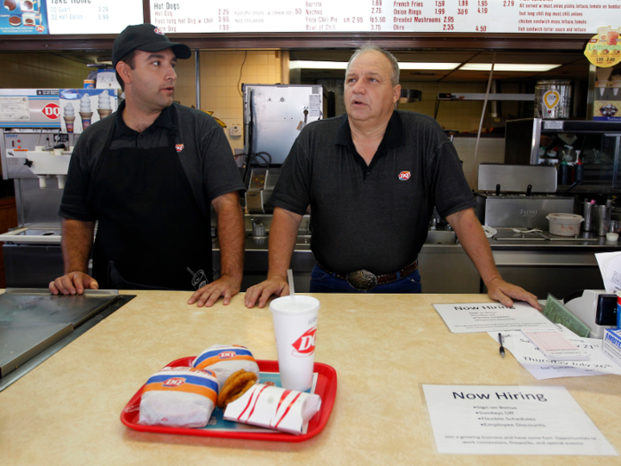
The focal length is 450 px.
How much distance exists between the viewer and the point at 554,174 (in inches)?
136

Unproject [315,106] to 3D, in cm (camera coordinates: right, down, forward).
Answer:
(4, -95, 334)

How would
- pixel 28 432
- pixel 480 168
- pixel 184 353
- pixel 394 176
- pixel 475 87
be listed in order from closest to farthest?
pixel 28 432
pixel 184 353
pixel 394 176
pixel 480 168
pixel 475 87

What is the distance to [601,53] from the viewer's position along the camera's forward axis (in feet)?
9.84

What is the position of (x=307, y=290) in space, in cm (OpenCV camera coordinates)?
(-2, 39, 300)

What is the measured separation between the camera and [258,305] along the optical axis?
4.68 ft

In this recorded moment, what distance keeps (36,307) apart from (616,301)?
1.60 meters

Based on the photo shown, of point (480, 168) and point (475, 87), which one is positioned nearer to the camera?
point (480, 168)

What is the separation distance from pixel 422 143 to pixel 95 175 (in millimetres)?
1367

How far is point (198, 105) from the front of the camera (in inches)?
149

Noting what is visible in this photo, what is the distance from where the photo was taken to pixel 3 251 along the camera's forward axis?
3.01 m

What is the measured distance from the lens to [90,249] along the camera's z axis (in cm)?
196

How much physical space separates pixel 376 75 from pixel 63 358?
144 centimetres

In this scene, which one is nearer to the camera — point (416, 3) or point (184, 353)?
point (184, 353)

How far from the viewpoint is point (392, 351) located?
3.60ft

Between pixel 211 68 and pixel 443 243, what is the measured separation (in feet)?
9.71

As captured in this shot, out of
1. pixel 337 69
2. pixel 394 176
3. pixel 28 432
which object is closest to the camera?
pixel 28 432

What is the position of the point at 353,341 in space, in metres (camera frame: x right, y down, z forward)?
(0.11, 0.28, 1.16)

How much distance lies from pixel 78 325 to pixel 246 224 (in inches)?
77.4

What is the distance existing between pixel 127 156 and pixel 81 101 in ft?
3.46

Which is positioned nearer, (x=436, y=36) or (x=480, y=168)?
(x=436, y=36)

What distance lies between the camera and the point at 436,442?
75 cm

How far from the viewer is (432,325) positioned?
4.14 feet
